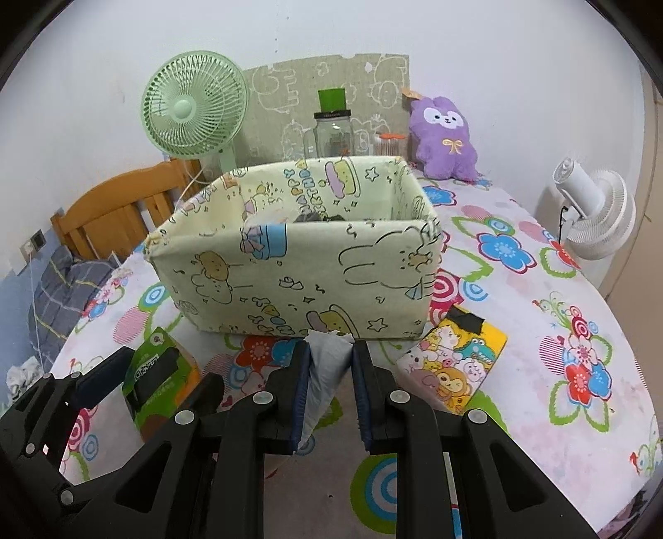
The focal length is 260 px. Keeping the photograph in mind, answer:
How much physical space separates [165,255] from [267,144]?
533mm

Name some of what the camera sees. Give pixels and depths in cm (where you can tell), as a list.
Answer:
- green fan [192,105]: 30.0 cm
- yellow cartoon tissue pack [453,359]: 13.9 cm
- grey-white plastic bag [326,365]: 11.1 cm
- fabric storage box [299,273]: 14.6 cm
- glass jar [334,132]
- desk [538,414]

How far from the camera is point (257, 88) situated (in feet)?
1.504

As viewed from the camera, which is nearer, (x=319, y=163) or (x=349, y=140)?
(x=319, y=163)

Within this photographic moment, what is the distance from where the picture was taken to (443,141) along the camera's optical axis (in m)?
0.410

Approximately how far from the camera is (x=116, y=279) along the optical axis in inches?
11.58

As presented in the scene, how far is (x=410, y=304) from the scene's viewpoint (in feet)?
0.503

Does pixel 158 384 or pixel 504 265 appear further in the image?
pixel 504 265

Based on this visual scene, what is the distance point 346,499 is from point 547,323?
0.217 m

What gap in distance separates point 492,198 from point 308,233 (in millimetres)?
410

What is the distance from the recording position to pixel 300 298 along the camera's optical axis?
16.0cm

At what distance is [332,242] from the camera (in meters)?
0.128

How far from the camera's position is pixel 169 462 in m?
0.044

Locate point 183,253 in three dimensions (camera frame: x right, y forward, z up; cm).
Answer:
(-9.1, 14.0, 1.9)

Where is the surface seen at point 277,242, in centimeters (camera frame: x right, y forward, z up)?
(-2.8, 13.3, 2.2)

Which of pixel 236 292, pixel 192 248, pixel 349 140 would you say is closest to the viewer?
pixel 192 248

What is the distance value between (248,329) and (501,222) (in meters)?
0.360

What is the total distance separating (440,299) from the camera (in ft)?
0.687
